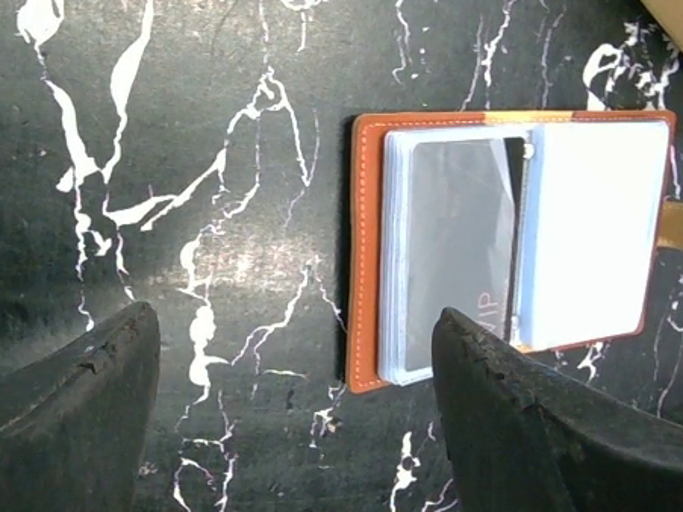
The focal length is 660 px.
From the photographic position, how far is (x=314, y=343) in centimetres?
24.5

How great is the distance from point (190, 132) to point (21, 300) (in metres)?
0.073

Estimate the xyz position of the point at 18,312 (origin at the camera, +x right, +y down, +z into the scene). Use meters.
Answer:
(-0.098, 0.017, 0.194)

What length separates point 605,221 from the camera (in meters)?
0.279

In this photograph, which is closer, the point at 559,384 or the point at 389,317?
the point at 559,384

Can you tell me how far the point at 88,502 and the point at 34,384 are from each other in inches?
0.79

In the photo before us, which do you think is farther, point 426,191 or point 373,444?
point 373,444

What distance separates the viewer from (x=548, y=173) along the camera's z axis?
260 millimetres

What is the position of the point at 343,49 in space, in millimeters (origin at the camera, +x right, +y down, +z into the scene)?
(0, -70, 222)

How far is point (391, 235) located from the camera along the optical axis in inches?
9.15

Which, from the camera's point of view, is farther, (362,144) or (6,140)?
(362,144)

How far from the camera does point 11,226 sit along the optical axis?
187 mm

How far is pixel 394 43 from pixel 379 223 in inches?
2.51

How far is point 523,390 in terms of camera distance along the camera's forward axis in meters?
0.096

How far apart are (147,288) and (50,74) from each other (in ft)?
0.236

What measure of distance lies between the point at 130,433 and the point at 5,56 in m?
0.118

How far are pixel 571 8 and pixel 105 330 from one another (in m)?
0.226

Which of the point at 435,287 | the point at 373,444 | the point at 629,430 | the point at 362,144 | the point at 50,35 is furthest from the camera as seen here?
the point at 373,444

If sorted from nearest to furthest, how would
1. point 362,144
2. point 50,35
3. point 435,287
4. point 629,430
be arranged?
point 629,430 < point 50,35 < point 362,144 < point 435,287

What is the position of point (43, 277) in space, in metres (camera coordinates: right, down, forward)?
(-0.091, 0.007, 0.195)

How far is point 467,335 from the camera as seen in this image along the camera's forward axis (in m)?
0.122

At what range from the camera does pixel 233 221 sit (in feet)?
0.719

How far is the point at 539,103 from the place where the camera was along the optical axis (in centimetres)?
26.7
